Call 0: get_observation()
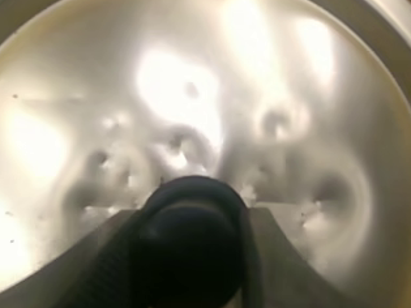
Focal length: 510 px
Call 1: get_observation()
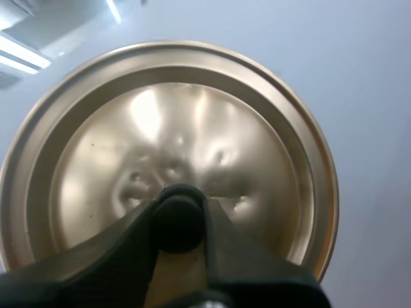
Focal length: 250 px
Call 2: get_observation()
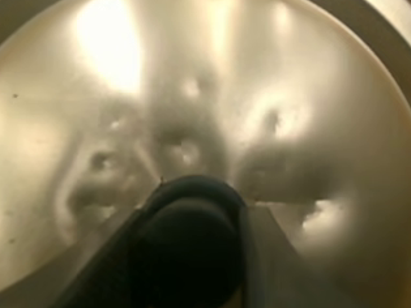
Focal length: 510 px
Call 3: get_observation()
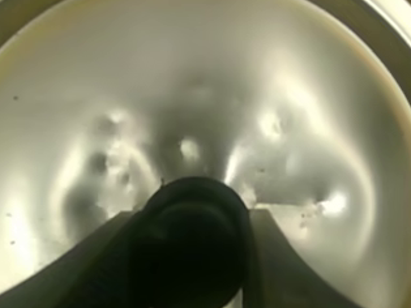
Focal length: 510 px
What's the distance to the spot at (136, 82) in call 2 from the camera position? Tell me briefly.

6 in, roughly.

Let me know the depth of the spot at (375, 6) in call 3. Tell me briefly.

Somewhere near 6 in.

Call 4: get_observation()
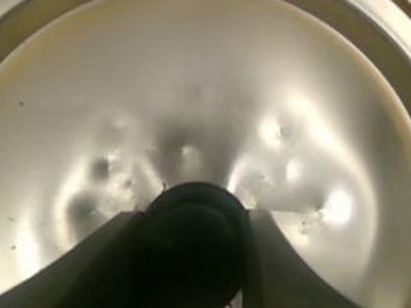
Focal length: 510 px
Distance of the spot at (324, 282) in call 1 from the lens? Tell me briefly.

Maybe 18 in.

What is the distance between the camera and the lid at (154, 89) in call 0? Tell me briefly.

Roughly 6 in.

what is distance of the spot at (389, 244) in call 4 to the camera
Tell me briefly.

Its depth is about 6 in.

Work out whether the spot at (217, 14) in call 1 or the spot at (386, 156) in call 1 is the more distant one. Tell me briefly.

The spot at (386, 156) in call 1 is the more distant one.

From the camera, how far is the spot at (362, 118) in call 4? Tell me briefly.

Looks like 6 in.

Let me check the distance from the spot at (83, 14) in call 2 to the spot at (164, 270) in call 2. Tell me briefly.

~4 in

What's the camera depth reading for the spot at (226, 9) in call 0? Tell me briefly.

The camera is 6 in from the spot at (226, 9) in call 0.

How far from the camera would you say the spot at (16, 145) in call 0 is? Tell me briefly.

Roughly 6 in from the viewpoint.

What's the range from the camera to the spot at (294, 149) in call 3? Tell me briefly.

Looks like 6 in.

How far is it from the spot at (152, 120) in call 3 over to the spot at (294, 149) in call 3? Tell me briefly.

About 2 in.

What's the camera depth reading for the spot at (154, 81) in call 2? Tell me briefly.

6 in, roughly.

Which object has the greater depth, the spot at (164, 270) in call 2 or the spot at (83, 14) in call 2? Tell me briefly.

It's the spot at (83, 14) in call 2.

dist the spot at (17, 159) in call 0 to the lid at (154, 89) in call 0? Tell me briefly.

roughly 2 in

